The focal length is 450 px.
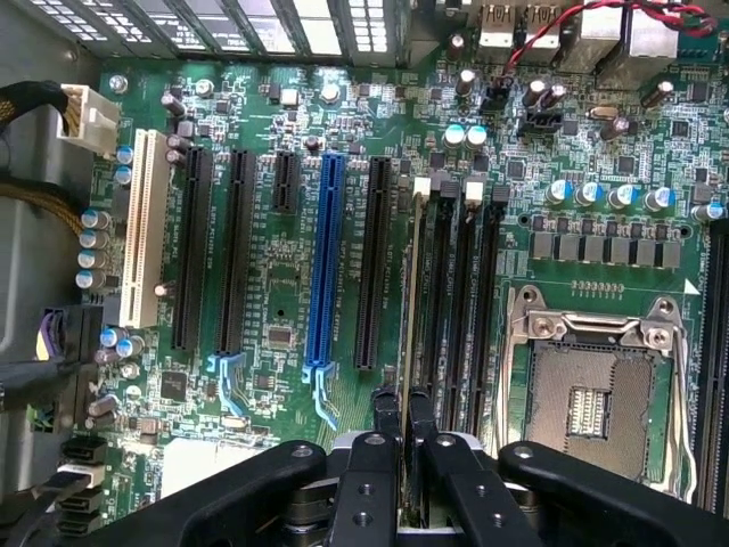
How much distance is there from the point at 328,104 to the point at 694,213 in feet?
0.54

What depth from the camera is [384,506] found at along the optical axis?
0.266ft

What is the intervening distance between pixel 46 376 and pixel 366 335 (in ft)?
0.38

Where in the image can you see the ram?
[412, 285]

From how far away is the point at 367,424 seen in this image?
198mm

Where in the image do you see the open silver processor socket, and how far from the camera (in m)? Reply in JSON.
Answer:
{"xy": [592, 399], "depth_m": 0.188}

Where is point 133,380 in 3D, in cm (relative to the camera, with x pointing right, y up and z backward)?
(-10.7, -4.7, -20.8)

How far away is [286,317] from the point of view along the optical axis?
0.661 feet

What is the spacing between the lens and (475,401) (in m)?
0.19

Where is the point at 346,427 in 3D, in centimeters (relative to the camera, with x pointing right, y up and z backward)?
(-0.8, -6.6, -19.9)

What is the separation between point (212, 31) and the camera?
18.2 cm

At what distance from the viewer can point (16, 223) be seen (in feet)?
0.59

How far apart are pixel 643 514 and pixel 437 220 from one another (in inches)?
5.23

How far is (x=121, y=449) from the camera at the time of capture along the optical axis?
0.681 feet

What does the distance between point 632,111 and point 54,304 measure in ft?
0.88

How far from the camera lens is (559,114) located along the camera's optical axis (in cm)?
18.3
